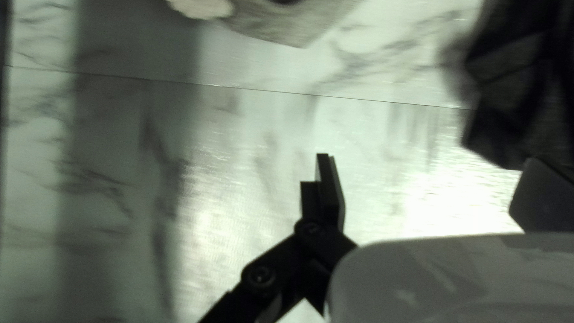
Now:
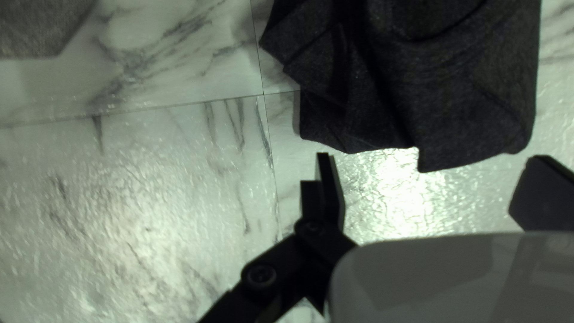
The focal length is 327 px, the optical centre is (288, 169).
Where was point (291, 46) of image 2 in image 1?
[495, 71]
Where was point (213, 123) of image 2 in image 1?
[395, 121]
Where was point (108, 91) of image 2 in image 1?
[330, 80]
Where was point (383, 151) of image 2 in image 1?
hidden
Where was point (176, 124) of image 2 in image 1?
[370, 114]
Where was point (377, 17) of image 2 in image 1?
out of view
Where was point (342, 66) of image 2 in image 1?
[536, 93]
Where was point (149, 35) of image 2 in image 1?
[372, 46]
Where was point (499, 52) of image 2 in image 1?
out of view
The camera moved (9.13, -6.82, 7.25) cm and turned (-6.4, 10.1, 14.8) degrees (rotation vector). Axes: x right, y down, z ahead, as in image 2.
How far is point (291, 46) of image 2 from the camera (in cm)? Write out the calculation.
Same point in image 1: (495, 71)
Lens distortion: small
Without the rotation = (495, 71) rotated by (6.4, -10.1, -14.8) degrees = (396, -1)
Shift in x = 396 − 291 = 105 px
Pixels from centre = 396 − 288 = 108 px
Depth = (focal length × move right − pixels from centre × move ahead) ÷ shift = (327 × 9.13 − 108 × 7.25) ÷ 105 = (2985.51 − 783) ÷ 105 = 2202.51 ÷ 105 = 21.0 cm
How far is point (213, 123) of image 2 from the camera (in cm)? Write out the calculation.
Same point in image 1: (395, 121)
Lens distortion: small
Without the rotation = (395, 121) rotated by (6.4, -10.1, -14.8) degrees = (317, 67)
Shift in x = 317 − 213 = 104 px
Pixels from centre = 317 − 288 = 29 px
Depth = (focal length × move right − pixels from centre × move ahead) ÷ shift = (327 × 9.13 − 29 × 7.25) ÷ 104 = (2985.51 − 210.25) ÷ 104 = 2775.26 ÷ 104 = 26.7 cm
